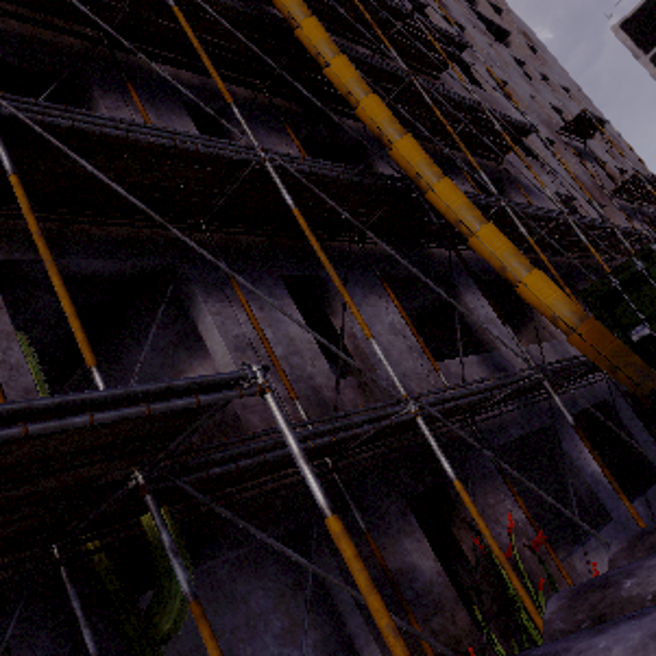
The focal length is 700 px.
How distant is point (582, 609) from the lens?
4355 millimetres

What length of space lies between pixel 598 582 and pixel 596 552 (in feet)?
31.3

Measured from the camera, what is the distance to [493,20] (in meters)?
46.3

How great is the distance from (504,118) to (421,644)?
16897 mm

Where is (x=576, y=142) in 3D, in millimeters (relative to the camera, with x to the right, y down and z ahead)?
(12883, -9786, 38222)

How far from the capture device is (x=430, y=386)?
41.3 ft

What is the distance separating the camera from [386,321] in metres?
12.9

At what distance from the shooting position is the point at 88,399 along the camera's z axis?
3.38 m

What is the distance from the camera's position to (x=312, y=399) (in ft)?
33.1

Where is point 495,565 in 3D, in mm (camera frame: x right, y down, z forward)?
(2024, 2945, 8856)

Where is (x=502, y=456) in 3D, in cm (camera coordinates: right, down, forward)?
(485, 368, 2044)

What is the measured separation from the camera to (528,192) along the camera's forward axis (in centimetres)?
2530

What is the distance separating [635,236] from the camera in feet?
84.6

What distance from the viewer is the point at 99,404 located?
3598 mm

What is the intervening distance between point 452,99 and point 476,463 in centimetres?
1105
